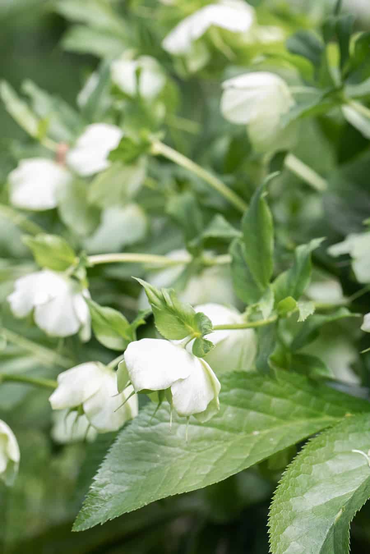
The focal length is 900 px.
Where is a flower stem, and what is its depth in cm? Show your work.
Pixel: (152, 259)
Endpoints: (87, 259), (230, 261)
Span in pixels = √((230 − 87)² + (261 − 259)²) = 143 px
Actual span ≈ 8.0 cm
Distance = focal length × actual span ÷ span in pixels = 900 × 8.0 ÷ 143 = 50.3 cm
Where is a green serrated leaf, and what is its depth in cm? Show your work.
Pixel: (260, 236)
Endpoints: (260, 289), (265, 180)
Span in pixels = √((265 − 260)² + (289 − 180)²) = 109 px
Actual span ≈ 5.4 cm
Distance = focal length × actual span ÷ span in pixels = 900 × 5.4 ÷ 109 = 44.6 cm
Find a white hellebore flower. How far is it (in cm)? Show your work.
Pixel: (56, 176)
Endpoints: (11, 202), (121, 131)
Span in pixels = √((121 − 11)² + (202 − 131)²) = 131 px
Actual span ≈ 7.8 cm
Distance = focal length × actual span ÷ span in pixels = 900 × 7.8 ÷ 131 = 53.6 cm
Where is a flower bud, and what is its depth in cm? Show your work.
Pixel: (174, 376)
Endpoints: (128, 346), (218, 405)
Span in pixels = √((218 − 128)² + (405 − 346)²) = 108 px
Actual span ≈ 4.7 cm
Distance = focal length × actual span ÷ span in pixels = 900 × 4.7 ÷ 108 = 39.2 cm
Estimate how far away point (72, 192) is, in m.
0.553
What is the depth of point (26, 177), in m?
0.549
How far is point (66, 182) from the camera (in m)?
0.554
